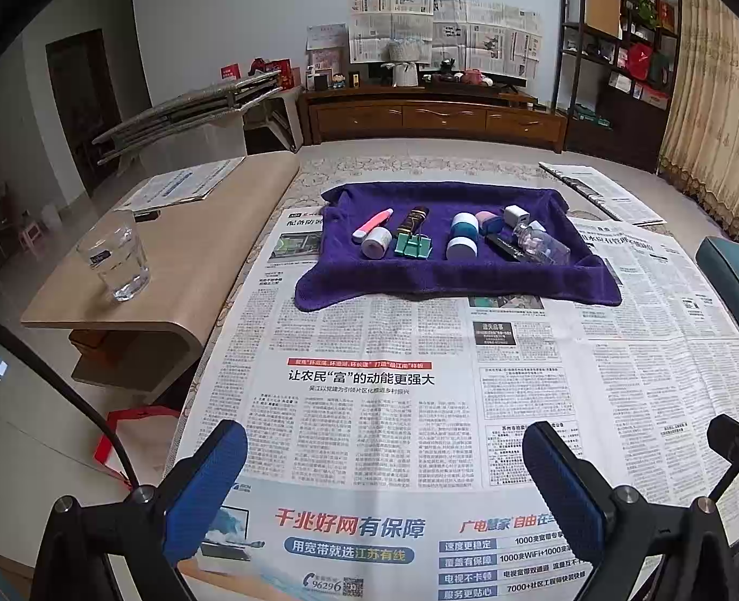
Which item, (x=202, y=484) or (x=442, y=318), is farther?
(x=442, y=318)

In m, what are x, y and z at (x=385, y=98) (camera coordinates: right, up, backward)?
(0.090, 1.341, -1.895)

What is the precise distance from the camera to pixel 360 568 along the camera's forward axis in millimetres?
173

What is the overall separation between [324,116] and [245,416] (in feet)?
7.135

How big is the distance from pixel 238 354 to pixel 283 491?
0.495ft

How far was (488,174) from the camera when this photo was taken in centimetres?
60.3

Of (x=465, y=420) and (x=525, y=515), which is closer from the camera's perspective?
(x=525, y=515)

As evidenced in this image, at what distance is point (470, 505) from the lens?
0.655ft

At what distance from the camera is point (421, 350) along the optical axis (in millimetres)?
306

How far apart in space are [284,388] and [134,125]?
1.601 m

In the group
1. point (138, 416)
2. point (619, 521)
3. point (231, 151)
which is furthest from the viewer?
point (231, 151)

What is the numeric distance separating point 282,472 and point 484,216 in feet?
1.302

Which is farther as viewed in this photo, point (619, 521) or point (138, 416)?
point (138, 416)

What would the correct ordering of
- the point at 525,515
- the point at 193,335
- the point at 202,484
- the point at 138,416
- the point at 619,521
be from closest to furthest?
the point at 619,521 → the point at 202,484 → the point at 525,515 → the point at 193,335 → the point at 138,416

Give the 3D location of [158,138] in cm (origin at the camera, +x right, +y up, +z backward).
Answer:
(-97.8, 77.4, -117.2)

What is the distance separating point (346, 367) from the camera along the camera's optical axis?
29.9 centimetres

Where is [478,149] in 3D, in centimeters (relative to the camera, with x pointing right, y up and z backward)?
(67.9, 97.3, -187.7)

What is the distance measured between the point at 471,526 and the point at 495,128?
2.327m

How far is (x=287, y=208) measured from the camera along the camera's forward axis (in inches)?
21.14

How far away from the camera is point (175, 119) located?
1119mm

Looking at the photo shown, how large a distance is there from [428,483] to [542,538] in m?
0.102

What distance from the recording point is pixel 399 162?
65.6 centimetres

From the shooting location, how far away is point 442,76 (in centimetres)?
175.0
